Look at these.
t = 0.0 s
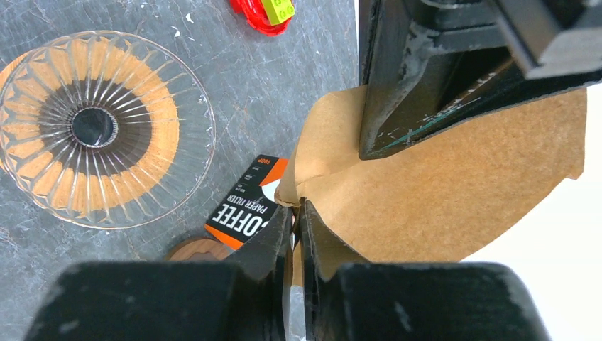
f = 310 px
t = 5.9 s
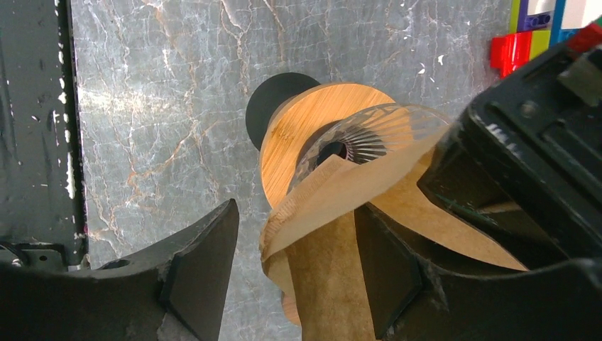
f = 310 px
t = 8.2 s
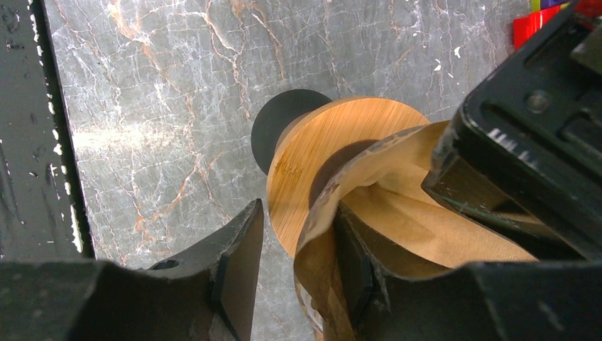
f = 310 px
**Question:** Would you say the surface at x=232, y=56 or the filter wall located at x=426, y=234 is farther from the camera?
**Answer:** The farther one is the surface at x=232, y=56.

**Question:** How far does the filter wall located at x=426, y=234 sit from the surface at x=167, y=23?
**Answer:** My estimate is 23.8 cm.

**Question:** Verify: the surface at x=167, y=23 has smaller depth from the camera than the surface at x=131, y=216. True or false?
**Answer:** true

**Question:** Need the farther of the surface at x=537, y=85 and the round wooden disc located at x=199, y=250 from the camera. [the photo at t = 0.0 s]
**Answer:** The round wooden disc located at x=199, y=250 is farther.

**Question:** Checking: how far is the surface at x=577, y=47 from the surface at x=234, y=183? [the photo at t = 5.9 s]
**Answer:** They're about 29.5 cm apart.

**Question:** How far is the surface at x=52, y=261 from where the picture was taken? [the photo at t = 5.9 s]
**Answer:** Its depth is about 30.3 cm.

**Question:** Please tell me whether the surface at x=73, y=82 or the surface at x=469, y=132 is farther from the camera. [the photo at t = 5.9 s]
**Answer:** The surface at x=73, y=82, I'd say.

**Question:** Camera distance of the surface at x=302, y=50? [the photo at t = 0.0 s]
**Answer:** It's roughly 49.9 cm from the lens.

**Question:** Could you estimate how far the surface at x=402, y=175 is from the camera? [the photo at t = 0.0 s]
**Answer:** Depth: 15.1 cm.

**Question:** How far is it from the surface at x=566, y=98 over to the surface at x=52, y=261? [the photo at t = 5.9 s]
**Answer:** Looks like 40.0 cm.

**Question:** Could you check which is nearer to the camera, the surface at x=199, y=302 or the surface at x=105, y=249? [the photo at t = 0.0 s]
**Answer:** That's the surface at x=199, y=302.

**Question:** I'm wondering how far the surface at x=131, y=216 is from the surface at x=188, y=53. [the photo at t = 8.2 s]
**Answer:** Just about 15.3 cm.

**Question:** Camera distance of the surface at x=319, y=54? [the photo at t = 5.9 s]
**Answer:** Its depth is about 30.3 cm.

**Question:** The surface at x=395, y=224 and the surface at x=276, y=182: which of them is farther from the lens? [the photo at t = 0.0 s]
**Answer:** The surface at x=276, y=182 lies farther out.

